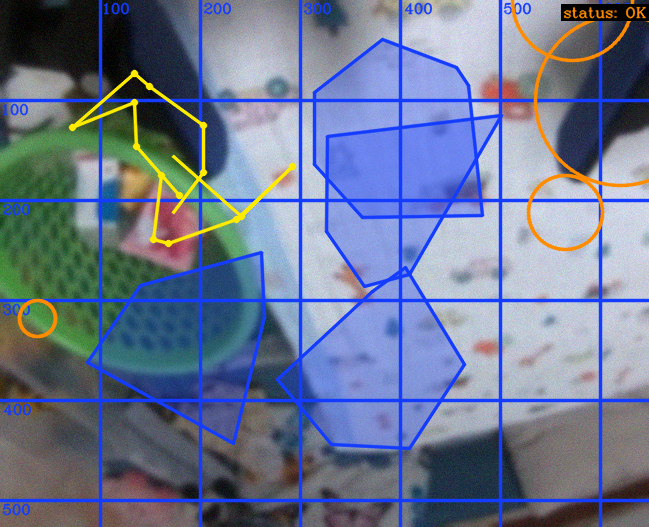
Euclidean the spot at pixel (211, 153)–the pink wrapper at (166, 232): 310 mm
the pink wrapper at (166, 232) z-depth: 394 mm
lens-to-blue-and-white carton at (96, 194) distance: 359 mm
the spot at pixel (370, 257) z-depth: 332 mm
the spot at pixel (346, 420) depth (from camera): 547 mm
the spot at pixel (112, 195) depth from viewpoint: 366 mm
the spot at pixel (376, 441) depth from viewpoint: 611 mm
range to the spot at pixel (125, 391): 924 mm
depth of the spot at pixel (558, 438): 1046 mm
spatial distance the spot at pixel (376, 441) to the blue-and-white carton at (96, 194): 506 mm
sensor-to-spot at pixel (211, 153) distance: 109 mm
